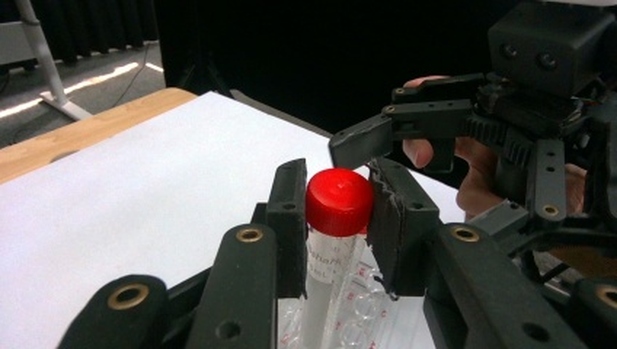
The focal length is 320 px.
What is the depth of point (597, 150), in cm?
14.6
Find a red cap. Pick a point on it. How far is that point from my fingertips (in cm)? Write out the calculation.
Where the fingertips would meet: pixel (335, 196), depth ≈ 11.4 cm
Red cap: pixel (339, 191), depth ≈ 9.2 cm
Ahead = object depth − fingertip depth = 9.2 − 11.4 = -2.2 cm
Right of the fingertips ≈ -0.1 cm
Down from the fingertips ≈ -0.3 cm
Distance = √(ahead² + right² + down²) = √((-2.2)² + (-0.1)² + (-0.3)²) = 2.2 cm
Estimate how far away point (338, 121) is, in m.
1.106
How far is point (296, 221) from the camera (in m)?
0.073
